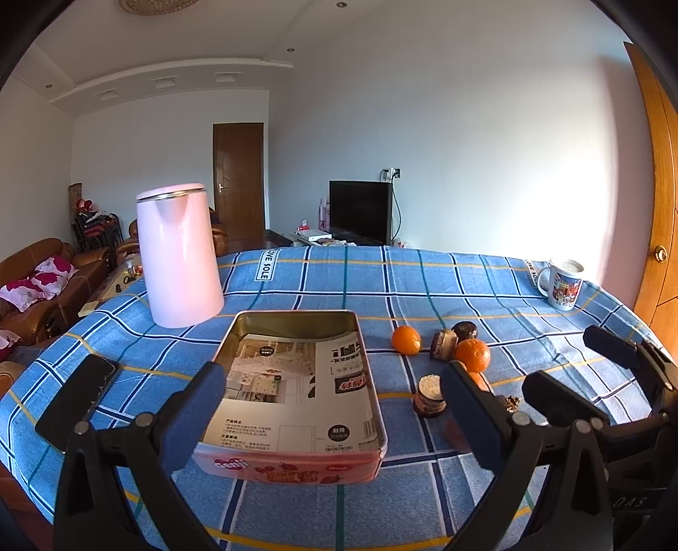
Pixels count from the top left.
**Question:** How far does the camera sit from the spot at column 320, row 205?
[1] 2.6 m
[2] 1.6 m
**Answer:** 1

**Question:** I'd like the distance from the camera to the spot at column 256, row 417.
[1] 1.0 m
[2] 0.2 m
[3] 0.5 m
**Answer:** 2

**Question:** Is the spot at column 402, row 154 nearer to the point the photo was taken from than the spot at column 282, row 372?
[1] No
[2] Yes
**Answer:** 1

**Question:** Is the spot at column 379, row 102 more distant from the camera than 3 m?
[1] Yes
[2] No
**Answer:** 2

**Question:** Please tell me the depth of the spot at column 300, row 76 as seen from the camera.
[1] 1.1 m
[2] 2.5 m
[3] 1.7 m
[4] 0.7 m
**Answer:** 2

